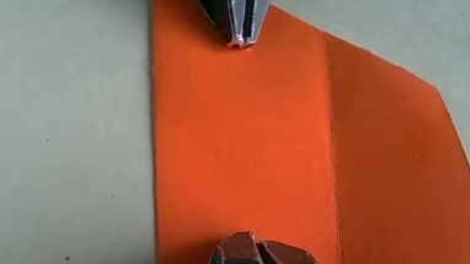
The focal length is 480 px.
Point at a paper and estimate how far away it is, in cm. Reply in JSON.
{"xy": [298, 139], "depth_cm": 11.8}
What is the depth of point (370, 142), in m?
0.12
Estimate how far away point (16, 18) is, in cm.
12.8
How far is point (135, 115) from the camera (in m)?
0.12
